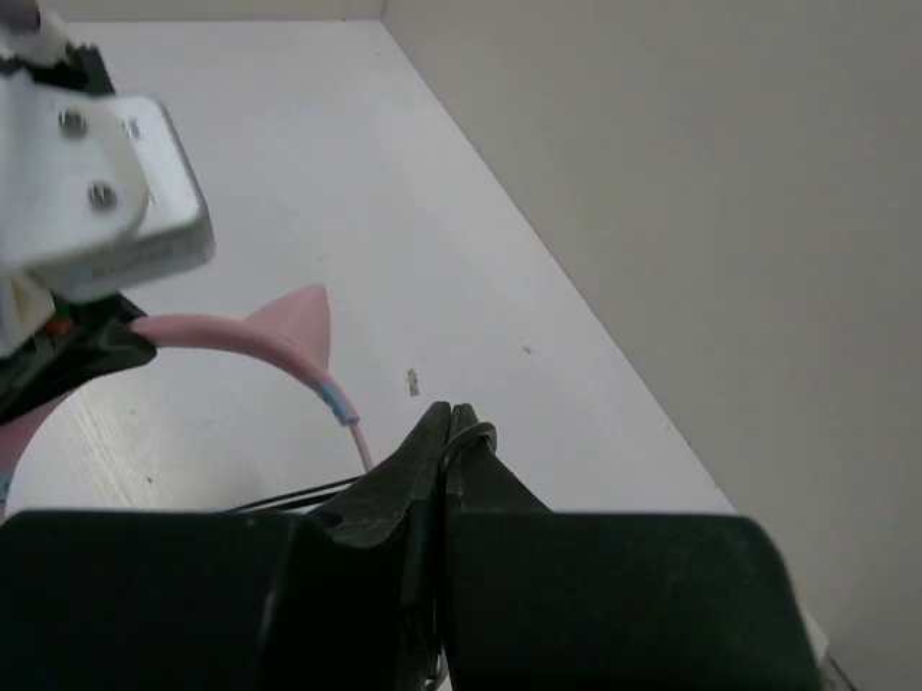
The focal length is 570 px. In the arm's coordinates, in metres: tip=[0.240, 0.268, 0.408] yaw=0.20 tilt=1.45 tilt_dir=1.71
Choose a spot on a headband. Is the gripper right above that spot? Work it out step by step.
Headband: at (245, 339)
Going straight down, the gripper lands at: (249, 601)
Gap right in the picture ≈ -0.053 m
Gap up in the picture ≈ 0.081 m
Picture right, in the arm's axes = (cos(yaw), sin(yaw)) = (cos(0.20), sin(0.20)) = (0.980, 0.199)
Picture up, in the arm's axes = (-sin(yaw), cos(yaw)) = (-0.199, 0.980)
Move = gap right * picture right + gap up * picture up = -0.053 * (0.980, 0.199) + 0.081 * (-0.199, 0.980) = (-0.068, 0.069) m
Goal = tip + move = (0.240, 0.268) + (-0.068, 0.069) = (0.172, 0.337) m
Distance to move = sqrt((-0.068)^2 + 0.069^2) = 0.097 m
Lined up (within 0.02 m)? 0.097 >= 0.02, so no
